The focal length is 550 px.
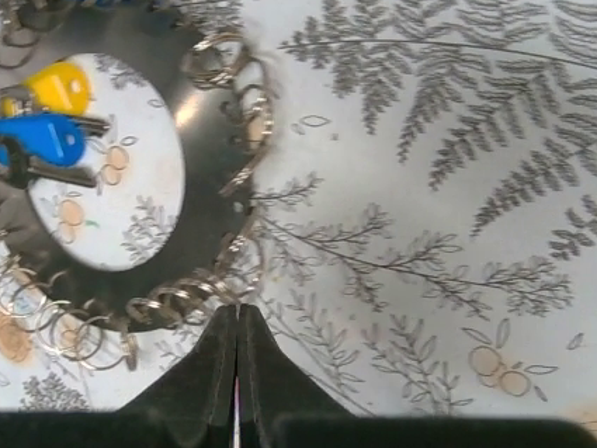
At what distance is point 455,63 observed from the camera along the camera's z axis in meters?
0.161

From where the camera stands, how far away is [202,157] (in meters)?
0.197

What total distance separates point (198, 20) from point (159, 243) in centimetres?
8.3

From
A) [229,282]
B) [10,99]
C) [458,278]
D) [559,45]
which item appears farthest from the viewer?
[10,99]

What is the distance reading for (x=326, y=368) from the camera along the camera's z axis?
19.6 centimetres

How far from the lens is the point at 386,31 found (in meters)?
0.166

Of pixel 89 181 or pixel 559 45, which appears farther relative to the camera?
pixel 89 181

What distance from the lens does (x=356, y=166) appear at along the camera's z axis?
17.7cm

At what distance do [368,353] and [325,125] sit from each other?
0.077 m

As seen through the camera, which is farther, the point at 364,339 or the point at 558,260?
the point at 364,339

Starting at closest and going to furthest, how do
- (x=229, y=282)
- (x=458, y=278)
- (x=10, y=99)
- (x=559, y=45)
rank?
(x=559, y=45), (x=458, y=278), (x=229, y=282), (x=10, y=99)

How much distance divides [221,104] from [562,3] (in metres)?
0.104

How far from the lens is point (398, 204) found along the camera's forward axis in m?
0.175

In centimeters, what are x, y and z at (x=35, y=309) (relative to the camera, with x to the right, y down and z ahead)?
(-12.4, 4.0, 24.8)

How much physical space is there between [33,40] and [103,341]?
0.130 m

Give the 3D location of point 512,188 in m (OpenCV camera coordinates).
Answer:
(0.060, -0.010, 0.162)

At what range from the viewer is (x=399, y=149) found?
171mm

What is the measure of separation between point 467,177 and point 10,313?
0.217m

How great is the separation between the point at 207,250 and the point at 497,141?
105 mm

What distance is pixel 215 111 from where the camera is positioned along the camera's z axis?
19.2 cm

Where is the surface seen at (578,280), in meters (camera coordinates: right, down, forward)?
(0.077, 0.016, 0.160)

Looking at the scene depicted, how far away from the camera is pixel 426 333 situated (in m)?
0.180

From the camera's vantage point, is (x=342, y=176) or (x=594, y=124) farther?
(x=342, y=176)
